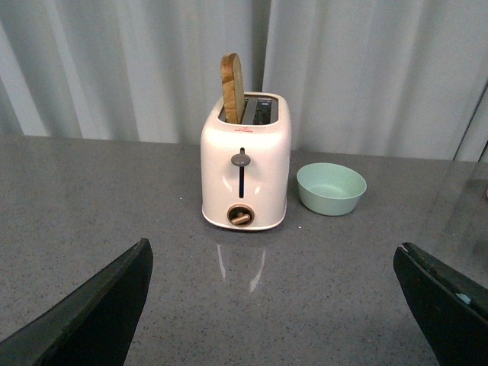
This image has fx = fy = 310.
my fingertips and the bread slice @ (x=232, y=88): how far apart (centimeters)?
36.8 centimeters.
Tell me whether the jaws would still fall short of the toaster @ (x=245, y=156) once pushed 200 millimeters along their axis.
Yes.
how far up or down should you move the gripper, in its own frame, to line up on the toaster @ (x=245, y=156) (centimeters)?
Down 8.8 centimeters.
